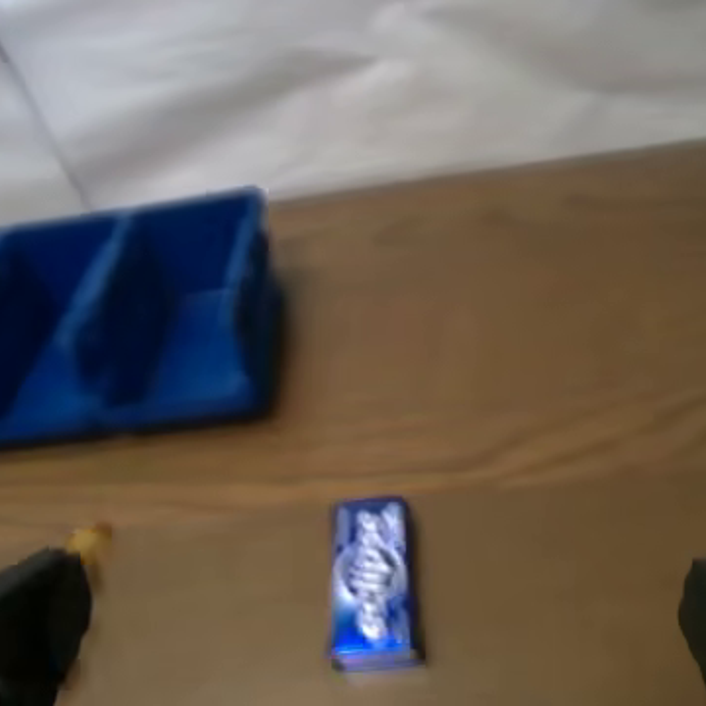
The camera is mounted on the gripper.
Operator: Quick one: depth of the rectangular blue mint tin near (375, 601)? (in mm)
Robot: Looks like 287 millimetres.
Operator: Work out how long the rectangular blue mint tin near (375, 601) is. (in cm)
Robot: Roughly 7.7 centimetres.
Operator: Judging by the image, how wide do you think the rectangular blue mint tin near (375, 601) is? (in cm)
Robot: Just about 3.6 centimetres.
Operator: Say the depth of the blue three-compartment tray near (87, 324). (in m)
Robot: That's 0.376 metres.
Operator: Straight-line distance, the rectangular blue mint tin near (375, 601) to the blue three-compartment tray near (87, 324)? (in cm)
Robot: That's roughly 23.2 centimetres.
